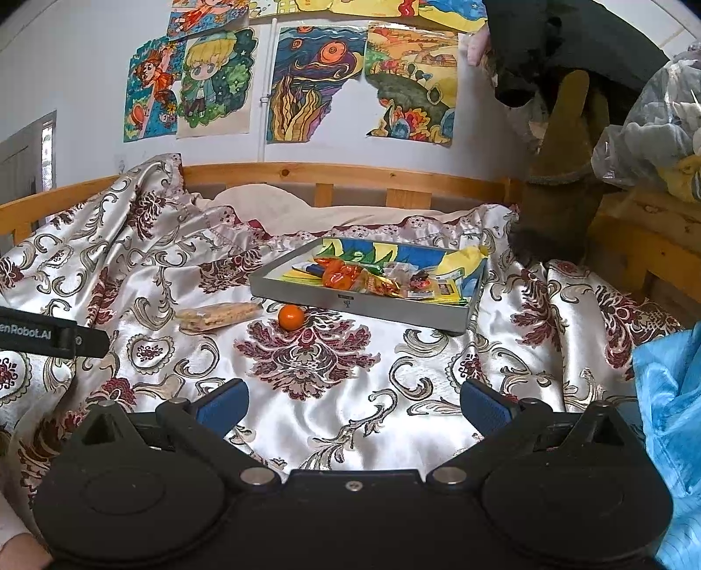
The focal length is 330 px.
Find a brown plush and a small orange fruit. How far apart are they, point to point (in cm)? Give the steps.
Brown plush: pixel (565, 176), depth ≈ 40.0 cm
Small orange fruit: pixel (292, 317), depth ≈ 41.7 cm
Offset across the image ≈ 45.8 cm
Depth offset = 41.7 - 40.0 = 1.7 cm
Distance = sqrt(offset across the image^2 + depth offset^2) = sqrt(45.8^2 + 1.7^2) = 45.8 cm
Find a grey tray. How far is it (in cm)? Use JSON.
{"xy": [364, 306], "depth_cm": 44.7}
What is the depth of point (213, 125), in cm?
82.7
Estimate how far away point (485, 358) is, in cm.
36.9
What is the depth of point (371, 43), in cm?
71.5
